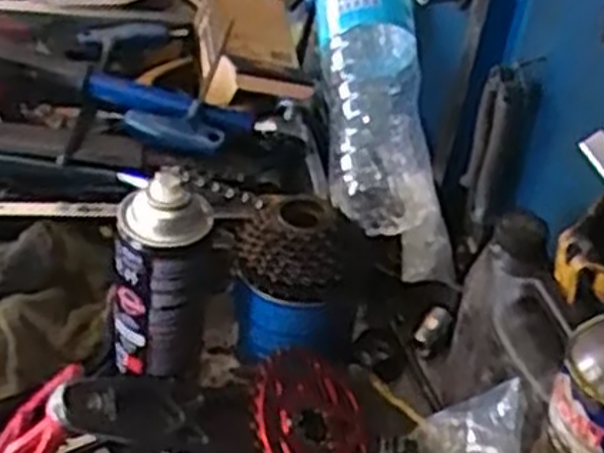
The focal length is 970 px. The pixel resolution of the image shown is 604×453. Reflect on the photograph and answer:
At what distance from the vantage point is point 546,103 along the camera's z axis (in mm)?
712

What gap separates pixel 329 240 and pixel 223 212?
0.12 metres

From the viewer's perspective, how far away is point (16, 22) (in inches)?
37.84

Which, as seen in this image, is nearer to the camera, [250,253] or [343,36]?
[250,253]

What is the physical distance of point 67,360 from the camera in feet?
2.32

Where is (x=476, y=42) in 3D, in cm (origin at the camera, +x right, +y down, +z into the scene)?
(14.3, -15.1, 79.1)

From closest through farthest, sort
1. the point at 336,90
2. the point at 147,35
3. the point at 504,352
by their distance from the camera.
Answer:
the point at 504,352
the point at 336,90
the point at 147,35

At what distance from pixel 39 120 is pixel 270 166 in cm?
20.3

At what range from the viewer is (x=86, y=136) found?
830mm

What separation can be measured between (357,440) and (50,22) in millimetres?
530

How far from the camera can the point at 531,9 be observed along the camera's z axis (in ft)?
2.40

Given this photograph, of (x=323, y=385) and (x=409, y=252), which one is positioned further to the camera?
(x=409, y=252)

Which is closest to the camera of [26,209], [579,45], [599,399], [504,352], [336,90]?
[599,399]

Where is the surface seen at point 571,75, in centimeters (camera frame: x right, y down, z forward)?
(19.6, -11.0, 69.6)

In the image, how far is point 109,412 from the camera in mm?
617

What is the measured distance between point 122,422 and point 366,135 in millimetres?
335

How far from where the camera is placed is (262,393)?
67.6 centimetres

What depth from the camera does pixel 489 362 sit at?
645 mm

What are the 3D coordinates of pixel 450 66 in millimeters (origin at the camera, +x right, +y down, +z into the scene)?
(127, -136, 823)

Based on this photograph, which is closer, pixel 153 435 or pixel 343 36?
pixel 153 435

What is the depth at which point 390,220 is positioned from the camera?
83.0cm

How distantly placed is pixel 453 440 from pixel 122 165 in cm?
35.2

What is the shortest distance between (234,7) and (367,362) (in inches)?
15.08
